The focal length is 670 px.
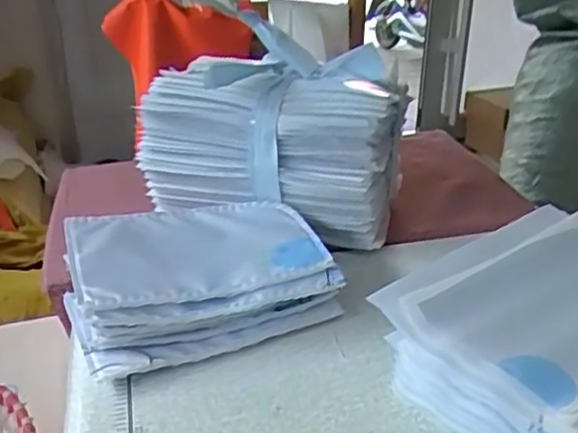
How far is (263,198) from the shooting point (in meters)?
0.634

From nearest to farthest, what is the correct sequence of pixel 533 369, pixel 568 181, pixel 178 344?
pixel 533 369, pixel 178 344, pixel 568 181

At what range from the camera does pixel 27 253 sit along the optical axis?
63.96 inches

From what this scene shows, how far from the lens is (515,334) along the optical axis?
0.458m

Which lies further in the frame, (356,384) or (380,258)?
(380,258)

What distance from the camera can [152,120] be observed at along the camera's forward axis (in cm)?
63.5

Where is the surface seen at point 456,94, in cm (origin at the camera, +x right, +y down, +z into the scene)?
(70.7, -51.6, 284.6)

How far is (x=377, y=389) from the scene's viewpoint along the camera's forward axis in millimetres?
493

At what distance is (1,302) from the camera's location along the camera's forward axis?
4.996 feet

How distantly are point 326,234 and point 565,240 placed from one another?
21.5 cm

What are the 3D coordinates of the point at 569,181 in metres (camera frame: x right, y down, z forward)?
(0.811, -0.101, 1.958)

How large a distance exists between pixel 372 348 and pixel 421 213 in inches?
8.60

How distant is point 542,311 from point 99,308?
0.322 metres

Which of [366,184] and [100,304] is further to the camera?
[366,184]

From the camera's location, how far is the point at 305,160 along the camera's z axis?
604mm

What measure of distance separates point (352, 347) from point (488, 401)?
13.1 cm

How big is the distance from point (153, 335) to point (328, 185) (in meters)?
0.211

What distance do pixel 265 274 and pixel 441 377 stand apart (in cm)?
16.4

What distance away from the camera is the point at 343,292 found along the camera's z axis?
0.573 meters

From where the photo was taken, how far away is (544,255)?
0.536 meters

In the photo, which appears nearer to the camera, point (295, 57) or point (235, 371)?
point (235, 371)

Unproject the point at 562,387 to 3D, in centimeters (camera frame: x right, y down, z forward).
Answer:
(16.7, 10.5, 41.4)

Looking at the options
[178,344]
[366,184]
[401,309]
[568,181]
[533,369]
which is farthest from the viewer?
[568,181]
